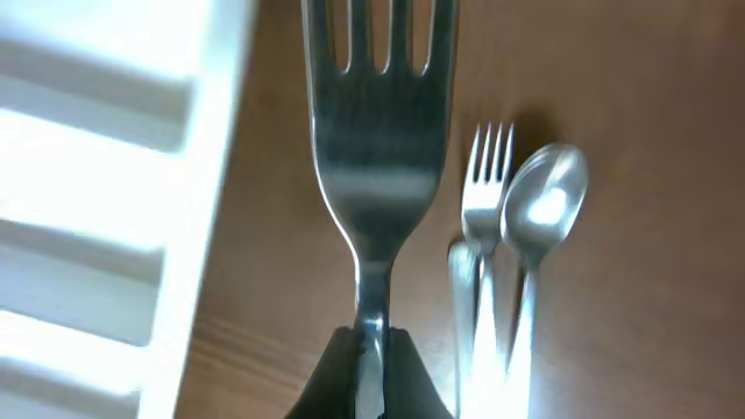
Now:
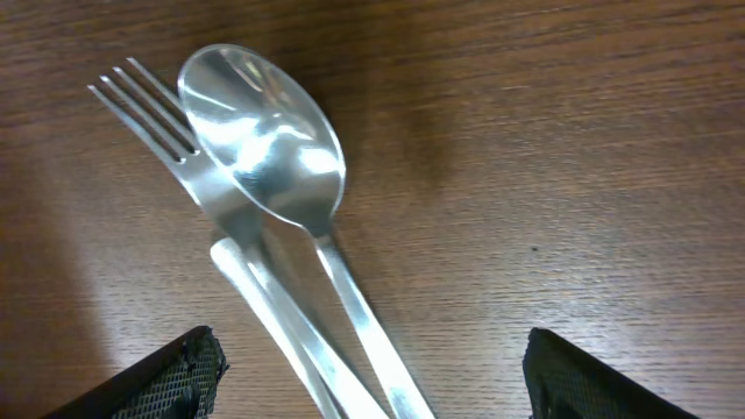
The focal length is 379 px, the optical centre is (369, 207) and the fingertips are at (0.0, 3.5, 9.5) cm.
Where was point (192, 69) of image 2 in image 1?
[547, 157]
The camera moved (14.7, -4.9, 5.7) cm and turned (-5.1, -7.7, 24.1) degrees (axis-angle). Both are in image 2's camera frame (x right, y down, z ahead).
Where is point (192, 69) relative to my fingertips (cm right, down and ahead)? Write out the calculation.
In image 1: (547, 157)
Lens distortion: small
With the camera's turn undone = (547, 157) rotated by (5.1, 7.7, -24.1) degrees = (570, 31)
Shift in x = 570 - 192 = 378 px
Pixels from centre = 570 - 369 = 201 px
Depth = (focal length * move right - pixels from centre * move ahead) / shift = (379 * 14.7 - 201 * 5.7) / 378 = (5571.3 - 1145.7) / 378 = 4425.6 / 378 = 11.7 cm
Right of the camera = (x - centre x) * depth / focal length = (192 - 369) * 11.7 / 379 = -5.5 cm
Down from the camera = (y - centre y) * depth / focal length = (69 - 207) * 11.7 / 379 = -4.3 cm
From the fingertips = (right, down, depth) - fingertips = (-5.5, -4.3, 11.7) - (0.0, 3.5, 9.5) = (-5.5, -7.8, 2.2) cm
Between the fingers? no
